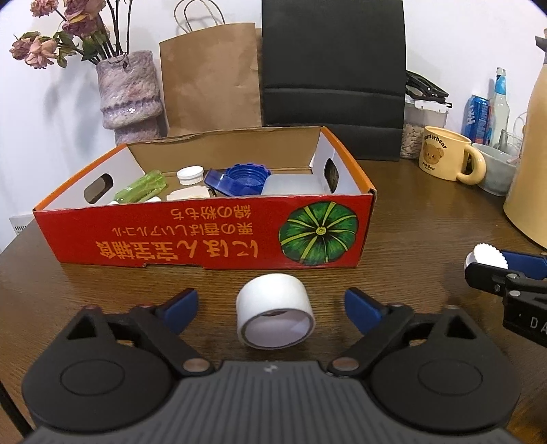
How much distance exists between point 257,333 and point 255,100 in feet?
1.365

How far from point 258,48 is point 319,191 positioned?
35.5cm

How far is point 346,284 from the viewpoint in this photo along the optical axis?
7.64 inches

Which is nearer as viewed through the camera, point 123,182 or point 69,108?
point 123,182

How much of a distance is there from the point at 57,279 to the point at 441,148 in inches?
22.38

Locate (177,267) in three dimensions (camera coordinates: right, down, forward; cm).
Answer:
(-8.5, 3.5, 21.6)

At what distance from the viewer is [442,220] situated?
26.4 centimetres

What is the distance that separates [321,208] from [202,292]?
111mm

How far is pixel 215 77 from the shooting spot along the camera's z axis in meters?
0.410

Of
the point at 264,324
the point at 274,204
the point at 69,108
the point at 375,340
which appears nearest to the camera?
the point at 375,340

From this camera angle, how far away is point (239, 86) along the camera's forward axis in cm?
41.7

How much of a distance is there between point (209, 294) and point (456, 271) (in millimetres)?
222

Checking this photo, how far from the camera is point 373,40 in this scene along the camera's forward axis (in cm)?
32.0

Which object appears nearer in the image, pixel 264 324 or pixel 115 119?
pixel 264 324

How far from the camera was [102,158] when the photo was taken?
30.3 centimetres

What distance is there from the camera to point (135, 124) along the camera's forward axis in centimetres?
42.2

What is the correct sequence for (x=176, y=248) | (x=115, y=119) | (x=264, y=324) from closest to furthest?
(x=264, y=324), (x=176, y=248), (x=115, y=119)

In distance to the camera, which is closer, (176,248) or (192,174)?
(176,248)

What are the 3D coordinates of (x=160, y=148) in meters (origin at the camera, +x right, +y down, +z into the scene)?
(-0.181, -0.129, 0.372)

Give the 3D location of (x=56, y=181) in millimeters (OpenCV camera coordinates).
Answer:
(-705, -152, 604)

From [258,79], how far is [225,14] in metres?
0.184

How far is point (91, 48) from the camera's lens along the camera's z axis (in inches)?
12.21

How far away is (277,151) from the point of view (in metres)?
0.376
